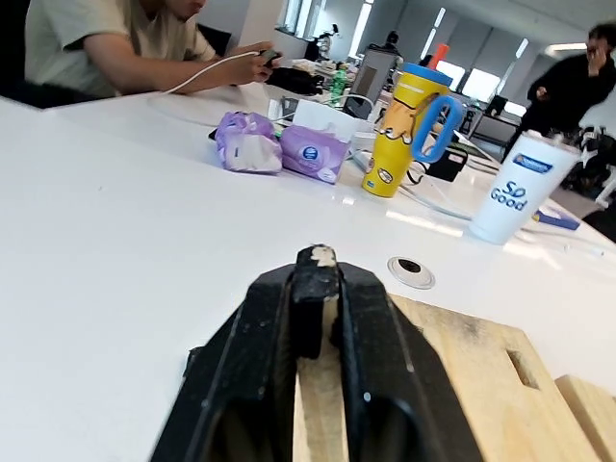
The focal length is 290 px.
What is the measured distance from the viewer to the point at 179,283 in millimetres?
223

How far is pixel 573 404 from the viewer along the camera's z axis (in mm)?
227

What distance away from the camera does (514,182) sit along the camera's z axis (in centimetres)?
44.6

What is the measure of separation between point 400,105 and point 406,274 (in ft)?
0.985

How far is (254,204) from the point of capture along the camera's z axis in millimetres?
357

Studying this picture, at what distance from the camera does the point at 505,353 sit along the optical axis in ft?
0.778

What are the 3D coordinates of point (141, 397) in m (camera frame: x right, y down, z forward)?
(-0.092, 0.077, 0.155)

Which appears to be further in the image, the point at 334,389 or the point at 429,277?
the point at 429,277

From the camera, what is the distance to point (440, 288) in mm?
329

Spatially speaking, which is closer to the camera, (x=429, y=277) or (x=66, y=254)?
(x=66, y=254)

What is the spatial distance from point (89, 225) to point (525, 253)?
1.976 feet

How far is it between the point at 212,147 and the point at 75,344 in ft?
1.195

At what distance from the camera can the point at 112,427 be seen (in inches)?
5.55

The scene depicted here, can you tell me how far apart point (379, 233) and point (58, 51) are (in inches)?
35.71

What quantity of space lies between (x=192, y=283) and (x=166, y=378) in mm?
78

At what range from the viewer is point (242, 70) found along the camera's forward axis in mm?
733

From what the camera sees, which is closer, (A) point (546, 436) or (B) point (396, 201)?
(A) point (546, 436)

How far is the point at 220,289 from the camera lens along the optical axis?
23.1 cm

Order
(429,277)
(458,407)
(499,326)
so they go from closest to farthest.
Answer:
(458,407) < (499,326) < (429,277)

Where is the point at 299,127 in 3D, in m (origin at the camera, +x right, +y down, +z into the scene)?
(-0.024, -0.206, 0.481)

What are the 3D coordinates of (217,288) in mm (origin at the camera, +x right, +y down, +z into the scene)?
(-77, 29, 230)

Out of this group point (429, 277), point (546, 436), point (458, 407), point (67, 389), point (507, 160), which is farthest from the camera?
point (507, 160)

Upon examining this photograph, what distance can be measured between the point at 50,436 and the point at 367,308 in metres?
0.164
